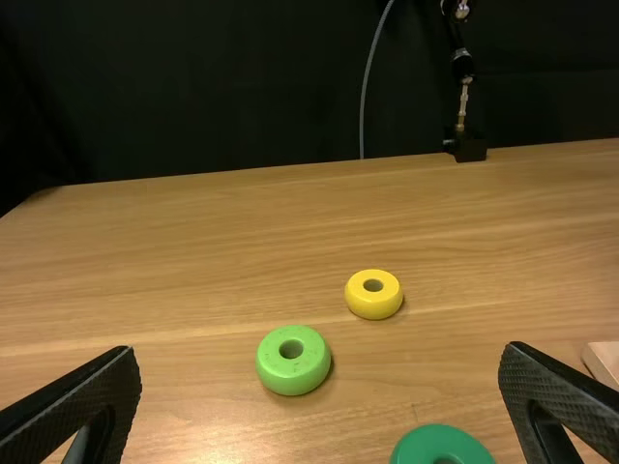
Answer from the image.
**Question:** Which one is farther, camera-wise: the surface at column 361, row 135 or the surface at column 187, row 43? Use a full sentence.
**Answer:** For the surface at column 361, row 135 versus the surface at column 187, row 43, the deeper object is the surface at column 361, row 135.

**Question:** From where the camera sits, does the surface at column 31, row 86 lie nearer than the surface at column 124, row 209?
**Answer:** no

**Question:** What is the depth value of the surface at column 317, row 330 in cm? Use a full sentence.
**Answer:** Along the camera's viewing axis, the surface at column 317, row 330 is 30.4 cm out.

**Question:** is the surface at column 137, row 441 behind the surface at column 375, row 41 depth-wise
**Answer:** no

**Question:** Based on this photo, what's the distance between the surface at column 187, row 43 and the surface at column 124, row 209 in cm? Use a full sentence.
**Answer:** The actual distance between the surface at column 187, row 43 and the surface at column 124, row 209 is close to 28.9 cm.

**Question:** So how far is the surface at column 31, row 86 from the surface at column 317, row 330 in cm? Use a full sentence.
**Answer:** A string stretched from the surface at column 31, row 86 to the surface at column 317, row 330 would measure 64.5 cm.

